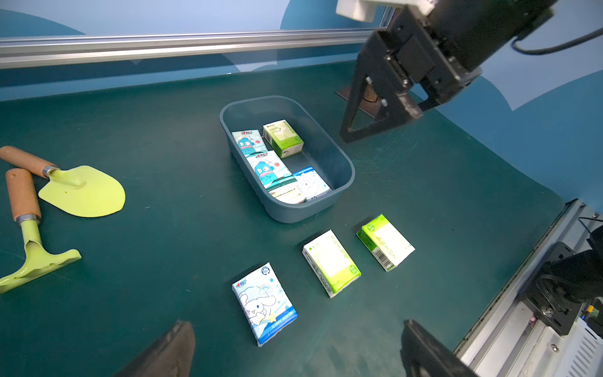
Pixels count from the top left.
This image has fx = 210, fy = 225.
**quick check: the table @ (162, 130) or the blue-white pack @ (265, 303) closer to cam?**
The blue-white pack.

**Give me the depth of the storage box @ (293, 212). Use cm.**
Approximately 30.2cm.

**depth of the spot at pixel (388, 308)
Use cm.**
Approximately 29.1cm.

**Using depth, how far is the spot at pixel (250, 88) from the storage box @ (293, 212) in cm?**
Approximately 36.6cm.

**Is it the case that the spot at pixel (157, 254) is closer to the camera than the spot at pixel (128, 159)?**
Yes.

**Next: the spot at pixel (250, 88) or the end lime pack @ (385, 243), which is closer to the camera?**
The end lime pack @ (385, 243).

**Compute the depth difference, the spot at pixel (389, 325) minus the spot at pixel (246, 309). Use cm.**
Approximately 4.1cm.

**how far between the table @ (162, 130) and the end lime pack @ (385, 243)
Use cm.**
Approximately 43.1cm.

